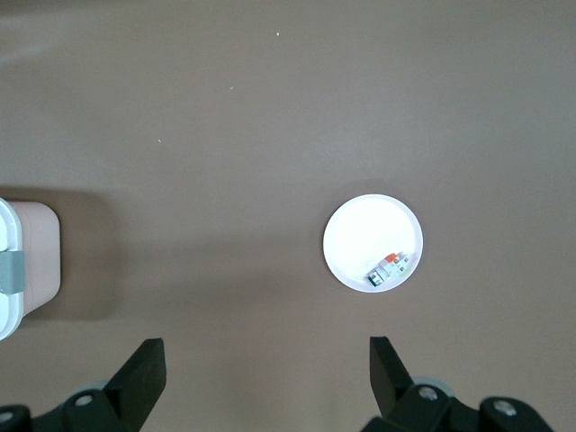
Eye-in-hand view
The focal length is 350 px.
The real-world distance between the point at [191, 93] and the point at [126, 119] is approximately 132 millimeters.
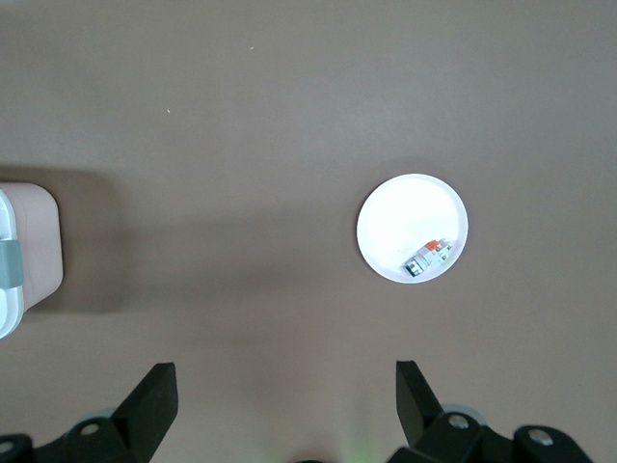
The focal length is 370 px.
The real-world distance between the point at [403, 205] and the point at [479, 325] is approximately 262 millimeters.
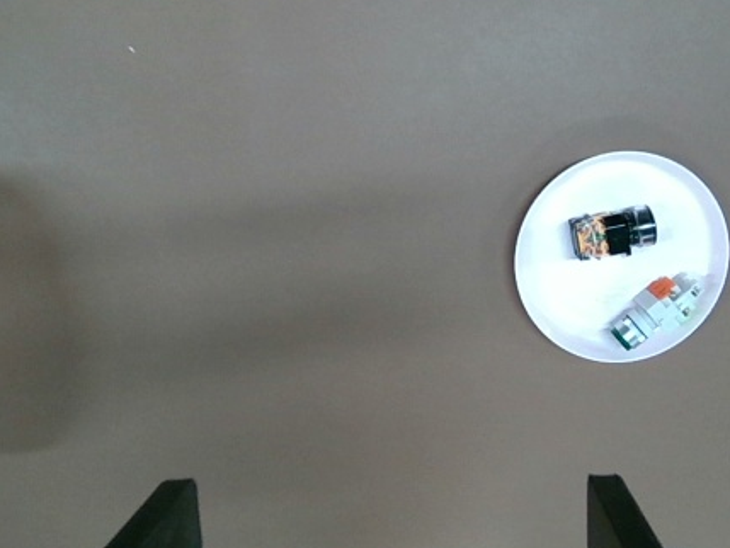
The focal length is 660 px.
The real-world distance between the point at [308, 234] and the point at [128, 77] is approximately 194 millimeters.
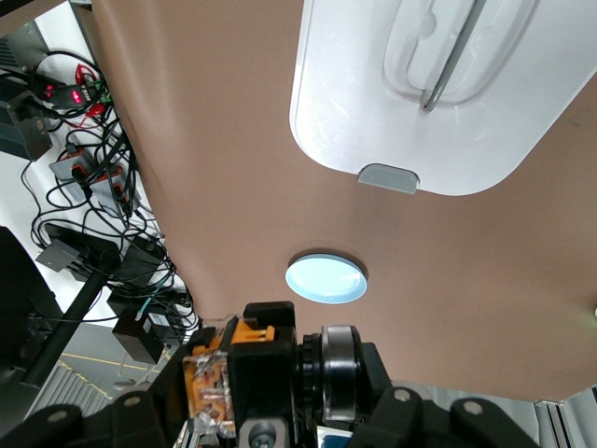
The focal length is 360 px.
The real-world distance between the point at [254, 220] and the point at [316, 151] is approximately 364 millimeters.
